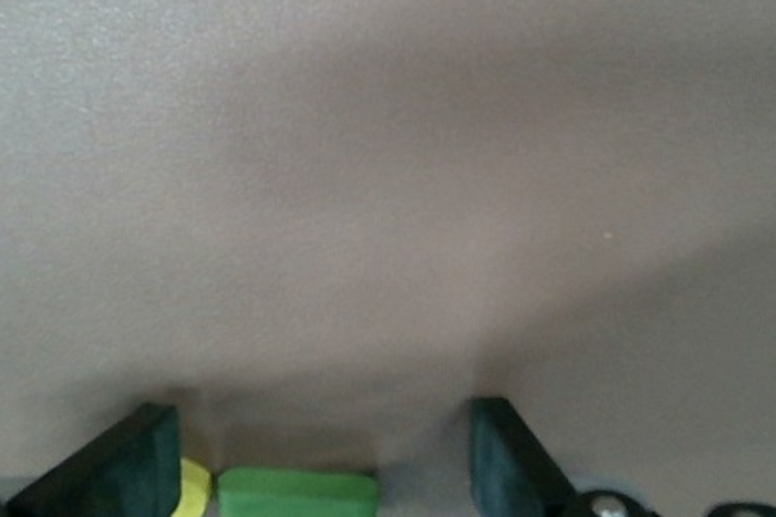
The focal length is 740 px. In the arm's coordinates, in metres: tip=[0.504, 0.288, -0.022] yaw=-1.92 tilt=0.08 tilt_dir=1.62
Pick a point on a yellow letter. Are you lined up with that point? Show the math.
Yellow letter: at (195, 495)
Where the gripper would land: (331, 419)
Offset right in the image ~ -0.025 m
Offset up in the image ~ -0.007 m
Image right, in the arm's axes = (cos(yaw), sin(yaw)) = (cos(-1.92), sin(-1.92)) = (-0.342, -0.940)
Image up, in the arm's axes = (-sin(yaw), cos(yaw)) = (0.940, -0.342)
Move = offset right * image right + offset up * image up = -0.025 * (-0.342, -0.940) + (-0.007) * (0.940, -0.342) = (0.002, 0.026) m
Goal = tip + move = (0.504, 0.288) + (0.002, 0.026) = (0.506, 0.314) m
Distance to move = sqrt(0.002**2 + 0.026**2) = 0.026 m
Lined up (within 0.02 m)? 0.026 >= 0.02, so no
